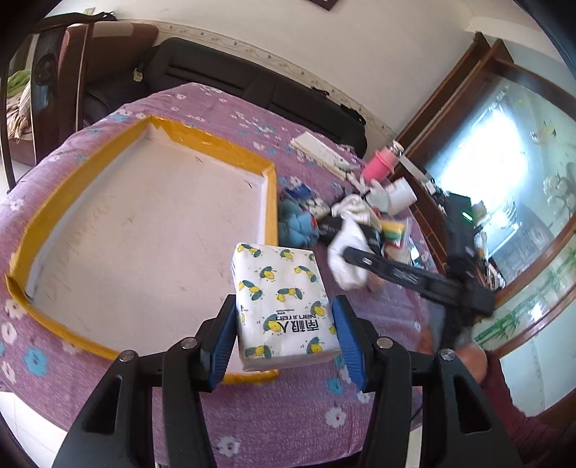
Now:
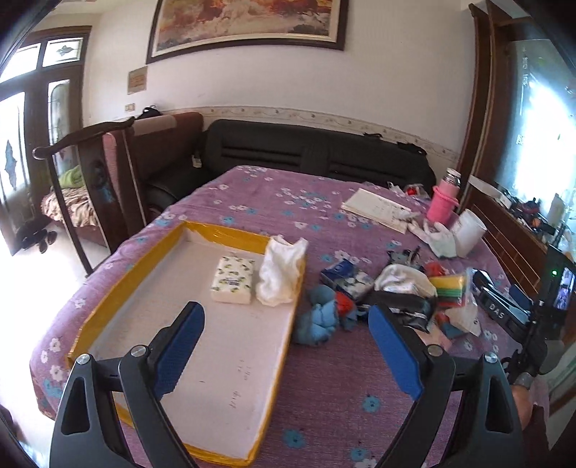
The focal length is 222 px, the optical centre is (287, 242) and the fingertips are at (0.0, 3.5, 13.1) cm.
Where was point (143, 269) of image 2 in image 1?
[98, 164]
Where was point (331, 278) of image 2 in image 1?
[294, 196]
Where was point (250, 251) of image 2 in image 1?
[215, 157]
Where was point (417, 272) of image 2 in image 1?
[369, 208]
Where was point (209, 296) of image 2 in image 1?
[175, 196]
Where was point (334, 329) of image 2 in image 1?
[309, 238]
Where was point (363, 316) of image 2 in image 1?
[323, 235]
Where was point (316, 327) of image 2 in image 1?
[295, 233]
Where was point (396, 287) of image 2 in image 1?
[353, 216]
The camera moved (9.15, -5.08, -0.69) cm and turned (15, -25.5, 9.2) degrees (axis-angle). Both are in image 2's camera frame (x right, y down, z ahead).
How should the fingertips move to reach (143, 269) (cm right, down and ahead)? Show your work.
Match in image 1: (98, 164)
Lens distortion: too large to triangulate
Depth by eye ≈ 28.0 cm
Right of the camera ≈ -21.5 cm
Down from the camera ≈ 4.1 cm
From the fingertips = (right, down, depth) − fingertips = (-21.5, 4.1, 28.0) − (0.0, 3.5, 13.1) = (-21.5, 0.6, 14.9) cm
If I closed now, would that point be between the fingertips? no
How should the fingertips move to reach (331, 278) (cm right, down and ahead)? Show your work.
Match in image 1: (294, 196)
Lens distortion: small
Corrected for the turn = (294, 196) rotated by (-15, 25.5, -9.2) degrees = (397, 244)
Disparity in x = 397 − 331 = 66 px
Pixels from centre = 397 − 287 = 110 px
Depth = (focal length × move right − pixels from centre × move ahead) / disparity = (222 × 9.15 − 110 × (-0.69)) / 66 = (2031.3 − (-75.9)) / 66 = 2107.2 / 66 = 31.9 cm
Right of the camera ≈ 6.6 cm
Down from the camera ≈ 5.4 cm
From the fingertips = (right, down, depth) − fingertips = (6.6, 5.4, 31.9) − (0.0, 3.5, 13.1) = (6.6, 1.9, 18.8) cm
If I closed now, would that point be between the fingertips? no
